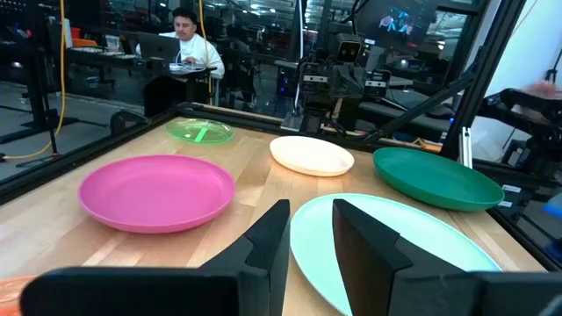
Seen from the camera, pixel (308,132) lies at a depth of 775 millimetres.
Straight-line distance, pixel (308,132) to pixel (17,105): 3220 millimetres.
Looking through the camera, pixel (536,17) is about 2867 millimetres away.
From the lens, pixel (17,105) is about 2652 millimetres away.
Relative to the camera, pixel (334,303) sits at a depth of 278 millimetres.
In camera coordinates, pixel (473,86) has a depth of 673 millimetres.
Pixel (199,57) is at a depth of 2460 millimetres.
